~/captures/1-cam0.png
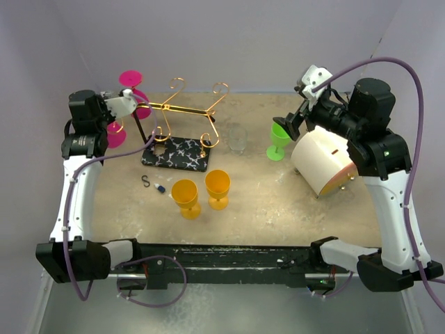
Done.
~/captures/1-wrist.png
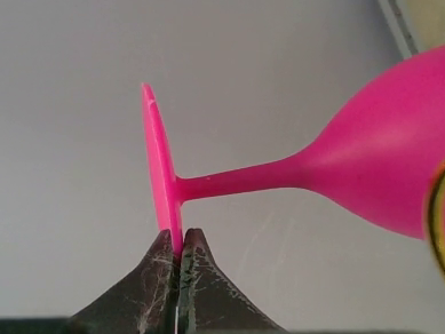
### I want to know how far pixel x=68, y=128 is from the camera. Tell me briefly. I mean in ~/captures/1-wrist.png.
I'd say 0.330 m.

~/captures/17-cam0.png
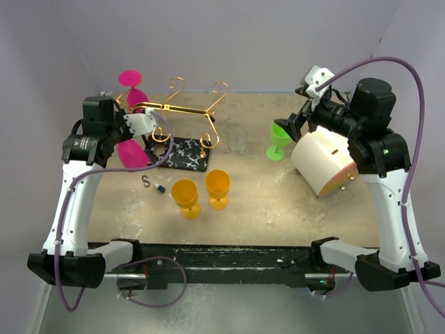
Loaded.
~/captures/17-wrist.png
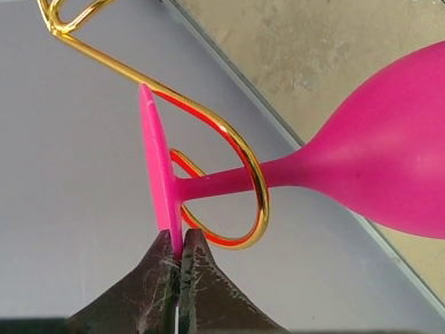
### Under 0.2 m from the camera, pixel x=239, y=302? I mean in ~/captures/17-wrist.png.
Yes

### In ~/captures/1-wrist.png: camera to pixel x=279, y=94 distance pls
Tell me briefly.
Maybe 0.422 m.

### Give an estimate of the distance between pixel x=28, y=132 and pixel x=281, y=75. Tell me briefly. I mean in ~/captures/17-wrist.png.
Estimated: 0.275 m.

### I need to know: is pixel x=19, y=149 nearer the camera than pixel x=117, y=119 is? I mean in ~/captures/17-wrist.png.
Yes

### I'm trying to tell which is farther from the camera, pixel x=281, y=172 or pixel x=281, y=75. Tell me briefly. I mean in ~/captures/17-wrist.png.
That would be pixel x=281, y=75.

